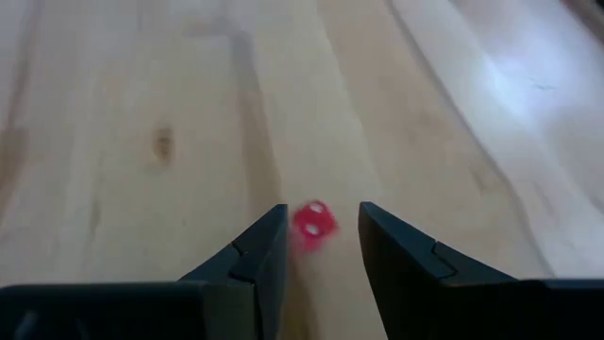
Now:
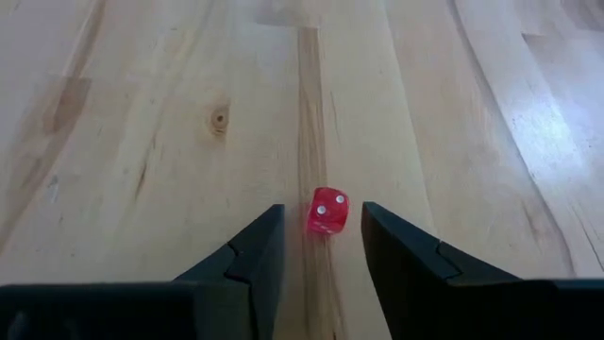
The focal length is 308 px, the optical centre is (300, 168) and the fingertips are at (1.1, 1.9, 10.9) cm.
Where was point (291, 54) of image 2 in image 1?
[227, 63]
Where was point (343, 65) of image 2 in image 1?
[281, 66]
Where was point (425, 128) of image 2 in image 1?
[370, 115]
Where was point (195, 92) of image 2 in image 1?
[135, 119]
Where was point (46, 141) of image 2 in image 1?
out of view
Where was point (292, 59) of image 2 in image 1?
[228, 68]
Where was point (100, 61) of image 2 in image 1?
[33, 108]
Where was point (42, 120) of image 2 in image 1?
out of view
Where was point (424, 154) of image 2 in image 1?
[373, 140]
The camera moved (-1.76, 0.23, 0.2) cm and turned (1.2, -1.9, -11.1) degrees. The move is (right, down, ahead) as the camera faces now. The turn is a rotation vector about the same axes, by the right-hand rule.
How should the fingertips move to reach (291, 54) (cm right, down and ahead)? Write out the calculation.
Same point in image 1: (227, 63)
Lens distortion: small
Without the rotation = (227, 63) rotated by (-1.2, 1.9, 11.1) degrees = (259, 60)
Shift in x = 259 - 291 = -32 px
Pixels from centre = 259 - 300 = -41 px
Depth = (focal length · move right - pixels from centre · move ahead) / shift = (308 · (-1.76) - (-41) · 0.2) / (-32) = (-542.08 - (-8.2)) / (-32) = -533.88 / (-32) = 16.7 cm
Right of the camera = (x - centre x) · depth / focal length = (291 - 300) · 16.7 / 308 = -0.5 cm
Down from the camera = (y - centre y) · depth / focal length = (54 - 168) · 16.7 / 308 = -6.2 cm
Offset = (right, down, depth) - fingertips = (-0.5, -6.2, 16.7) - (1.1, 1.9, 10.9) = (-1.6, -8.1, 5.8) cm
Between the fingers? no
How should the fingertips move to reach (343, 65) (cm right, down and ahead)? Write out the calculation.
Same point in image 1: (281, 66)
Lens distortion: small
Without the rotation = (281, 66) rotated by (-1.2, 1.9, 11.1) degrees = (310, 72)
Shift in x = 310 - 343 = -33 px
Pixels from centre = 310 - 300 = 10 px
Depth = (focal length · move right - pixels from centre · move ahead) / shift = (308 · (-1.76) - 10 · 0.2) / (-33) = (-542.08 - 2) / (-33) = -544.08 / (-33) = 16.5 cm
Right of the camera = (x - centre x) · depth / focal length = (343 - 300) · 16.5 / 308 = 2.3 cm
Down from the camera = (y - centre y) · depth / focal length = (65 - 168) · 16.5 / 308 = -5.5 cm
Offset = (right, down, depth) - fingertips = (2.3, -5.5, 16.5) - (1.1, 1.9, 10.9) = (1.2, -7.4, 5.6) cm
Between the fingers? no
